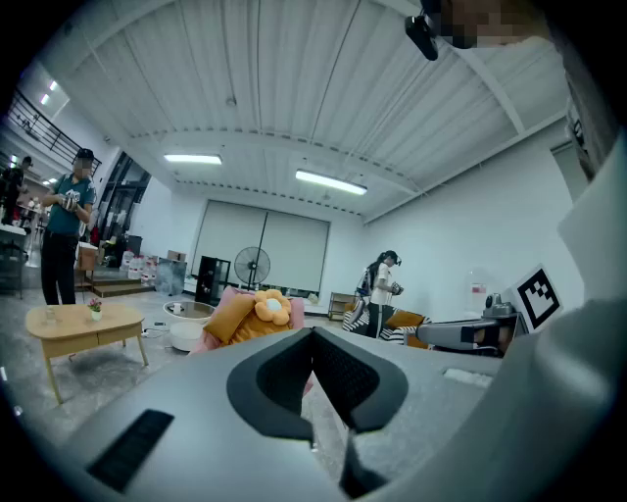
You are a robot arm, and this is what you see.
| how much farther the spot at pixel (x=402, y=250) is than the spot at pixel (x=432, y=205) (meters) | 0.61 |
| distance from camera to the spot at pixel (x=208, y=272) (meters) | 2.97 |
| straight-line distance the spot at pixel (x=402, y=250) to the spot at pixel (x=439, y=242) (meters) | 0.83 |
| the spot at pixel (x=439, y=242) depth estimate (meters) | 1.92 |
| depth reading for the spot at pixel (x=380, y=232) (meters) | 3.53 |
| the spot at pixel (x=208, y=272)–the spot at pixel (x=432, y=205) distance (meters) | 4.67 |
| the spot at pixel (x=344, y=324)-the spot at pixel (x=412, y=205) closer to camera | spot at pixel (x=412, y=205) |
